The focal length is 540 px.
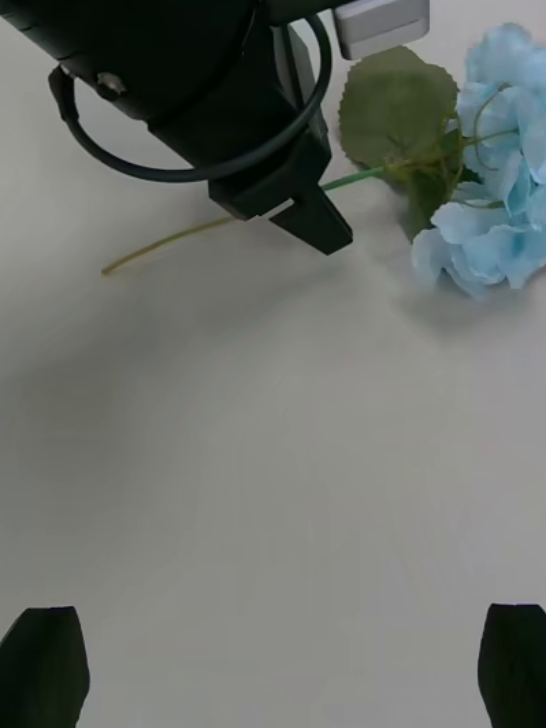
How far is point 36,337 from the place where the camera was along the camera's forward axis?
34.9 cm

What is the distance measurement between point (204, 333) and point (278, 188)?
0.11 meters

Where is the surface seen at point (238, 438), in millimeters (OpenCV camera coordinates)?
(-20, 43, 309)

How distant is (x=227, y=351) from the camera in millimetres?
330

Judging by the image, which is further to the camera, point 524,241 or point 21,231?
point 21,231

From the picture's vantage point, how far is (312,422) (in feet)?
1.01

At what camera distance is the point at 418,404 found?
0.30 m

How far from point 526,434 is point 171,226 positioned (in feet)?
0.85

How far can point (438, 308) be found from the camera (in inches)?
12.81

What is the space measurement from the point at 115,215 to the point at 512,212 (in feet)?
0.85

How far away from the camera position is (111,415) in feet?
1.06

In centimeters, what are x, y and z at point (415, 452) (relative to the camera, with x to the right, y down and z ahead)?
(7.8, 4.8, 29.5)

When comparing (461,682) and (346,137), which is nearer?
(461,682)

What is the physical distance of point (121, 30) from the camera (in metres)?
0.19

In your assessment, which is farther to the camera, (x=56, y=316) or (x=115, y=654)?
(x=56, y=316)

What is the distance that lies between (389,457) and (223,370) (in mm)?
109

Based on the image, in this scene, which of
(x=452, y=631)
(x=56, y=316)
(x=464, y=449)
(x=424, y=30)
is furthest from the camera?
(x=56, y=316)

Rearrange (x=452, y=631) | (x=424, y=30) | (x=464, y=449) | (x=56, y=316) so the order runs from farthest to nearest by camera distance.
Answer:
(x=56, y=316) > (x=464, y=449) > (x=452, y=631) > (x=424, y=30)

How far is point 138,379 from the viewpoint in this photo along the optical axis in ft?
1.08

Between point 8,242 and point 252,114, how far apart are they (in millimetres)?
234

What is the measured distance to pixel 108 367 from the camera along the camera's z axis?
33.5cm

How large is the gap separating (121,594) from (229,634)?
0.06m

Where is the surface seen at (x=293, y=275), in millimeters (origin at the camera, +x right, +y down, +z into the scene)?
(13, -57, 345)
